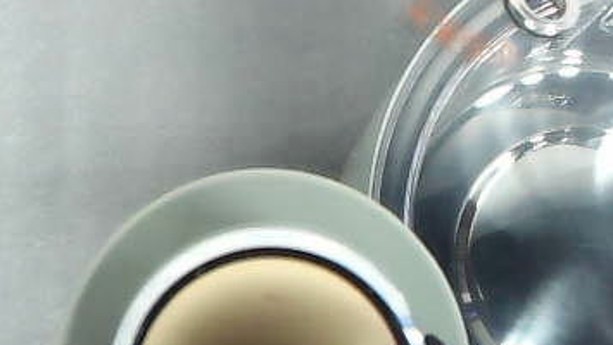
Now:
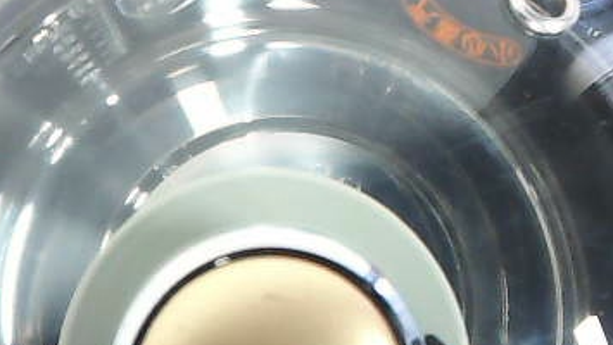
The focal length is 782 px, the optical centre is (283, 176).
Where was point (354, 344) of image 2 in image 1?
moved
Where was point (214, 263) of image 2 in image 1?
moved
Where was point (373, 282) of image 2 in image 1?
moved
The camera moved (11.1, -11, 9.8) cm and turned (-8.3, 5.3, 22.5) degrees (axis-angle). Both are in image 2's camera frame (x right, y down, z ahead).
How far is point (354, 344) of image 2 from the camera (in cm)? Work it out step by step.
In image 1: it moved, so can't triangulate
Depth by eye ~ 10.9 cm
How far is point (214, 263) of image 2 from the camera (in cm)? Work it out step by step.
In image 1: it moved, so can't triangulate
Depth by eye ~ 11.2 cm
